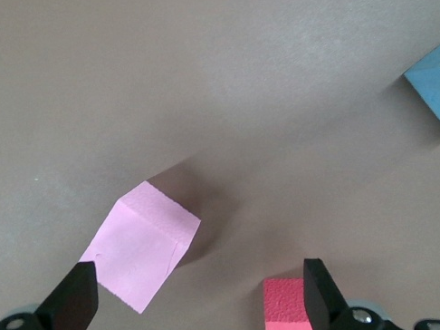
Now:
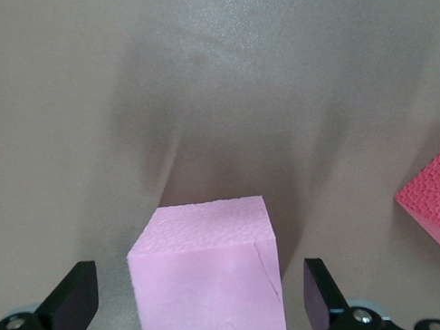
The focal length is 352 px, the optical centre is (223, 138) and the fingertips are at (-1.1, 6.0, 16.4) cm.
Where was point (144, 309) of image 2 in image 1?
[104, 228]
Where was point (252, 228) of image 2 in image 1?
[181, 234]
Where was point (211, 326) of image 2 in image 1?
[126, 261]
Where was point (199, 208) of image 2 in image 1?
[166, 200]
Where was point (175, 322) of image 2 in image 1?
[112, 245]
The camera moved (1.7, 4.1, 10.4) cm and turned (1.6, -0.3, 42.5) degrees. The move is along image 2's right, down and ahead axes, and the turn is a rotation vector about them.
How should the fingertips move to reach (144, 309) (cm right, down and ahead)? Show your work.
In image 1: (104, 228)
Lens distortion: small
Corrected for the turn = (104, 228) rotated by (-1.6, 0.3, -42.5) degrees = (201, 294)
Parallax in x = 201 - 144 = 57 px
Pixels from centre = 201 - 223 = -22 px
Depth = (focal length * move right - pixels from centre * move ahead) / parallax = (352 * 1.7 - (-22) * 10.4) / 57 = (598.4 - (-228.8)) / 57 = 827.2 / 57 = 14.5 cm
Right of the camera = (x - centre x) * depth / focal length = (144 - 223) * 14.5 / 352 = -3.3 cm
Down from the camera = (y - centre y) * depth / focal length = (309 - 138) * 14.5 / 352 = 7.0 cm
Offset = (right, down, depth) - fingertips = (-3.3, 7.0, 14.5) - (-1.1, 6.0, 16.4) = (-2.2, 1.0, -1.9) cm
Would closing now pinch that exact spot? maybe
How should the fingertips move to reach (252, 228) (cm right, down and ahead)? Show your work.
In image 1: (181, 234)
Lens distortion: small, but the shift is too small to rely on once the turn is undone
Depth ≈ 15.4 cm
Right of the camera = (x - centre x) * depth / focal length = (252 - 223) * 15.4 / 352 = 1.3 cm
Down from the camera = (y - centre y) * depth / focal length = (228 - 138) * 15.4 / 352 = 3.9 cm
Offset = (right, down, depth) - fingertips = (1.3, 3.9, 15.4) - (-1.1, 6.0, 16.4) = (2.4, -2.1, -1.0) cm
Would closing now pinch that exact spot? no
